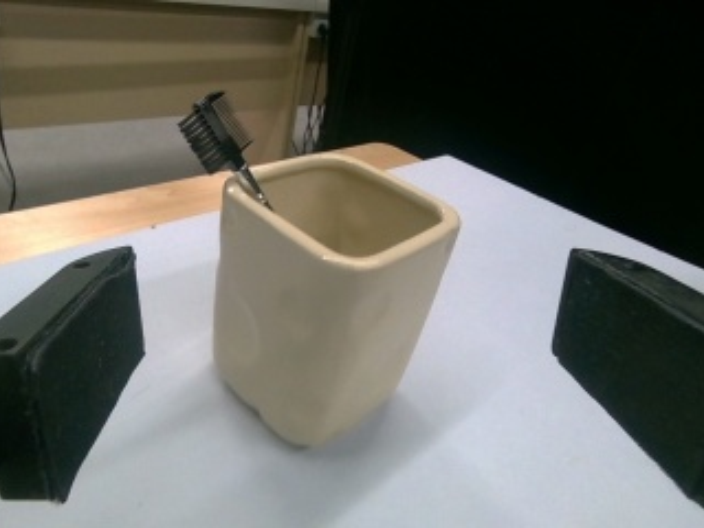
(1) how wide the cup is? Use cm.
Solution: Probably around 9.7 centimeters.
(2) What distance separates the cup from the camera? Use cm.
Solution: That's 16.7 centimeters.
